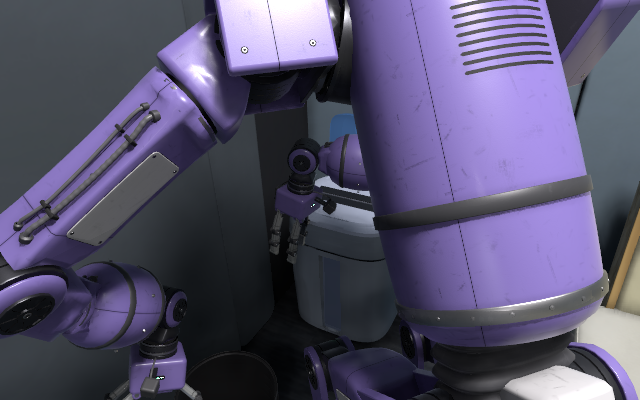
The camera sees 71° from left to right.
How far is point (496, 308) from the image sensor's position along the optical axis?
1.315ft

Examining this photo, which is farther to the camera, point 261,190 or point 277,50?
point 261,190

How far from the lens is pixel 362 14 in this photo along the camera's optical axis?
45.6 cm

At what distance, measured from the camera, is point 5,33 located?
0.652 meters

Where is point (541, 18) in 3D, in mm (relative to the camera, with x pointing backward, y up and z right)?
(-428, 172, 209)

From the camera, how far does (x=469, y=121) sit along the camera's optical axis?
402mm

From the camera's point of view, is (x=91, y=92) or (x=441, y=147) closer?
(x=441, y=147)

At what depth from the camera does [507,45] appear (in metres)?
0.404

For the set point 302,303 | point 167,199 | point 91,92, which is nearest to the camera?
point 91,92

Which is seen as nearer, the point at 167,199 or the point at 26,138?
the point at 26,138

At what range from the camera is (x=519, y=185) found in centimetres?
39.7

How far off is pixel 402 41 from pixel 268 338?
1.301m

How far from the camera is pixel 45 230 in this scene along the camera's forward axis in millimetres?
433

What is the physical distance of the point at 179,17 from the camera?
2.890 feet

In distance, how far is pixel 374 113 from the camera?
459 mm

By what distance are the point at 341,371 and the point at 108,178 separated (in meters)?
0.426

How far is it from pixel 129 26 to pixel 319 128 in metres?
0.853

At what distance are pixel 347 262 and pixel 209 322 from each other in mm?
421

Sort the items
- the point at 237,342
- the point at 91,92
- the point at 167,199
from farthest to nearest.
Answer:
the point at 237,342
the point at 167,199
the point at 91,92

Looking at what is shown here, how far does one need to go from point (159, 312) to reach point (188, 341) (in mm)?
541

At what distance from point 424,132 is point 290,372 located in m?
1.184

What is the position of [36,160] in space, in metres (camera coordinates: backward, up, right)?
(-0.736, 0.064, -0.462)

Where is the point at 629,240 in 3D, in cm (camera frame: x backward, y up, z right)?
(-103.6, -9.3, 70.9)
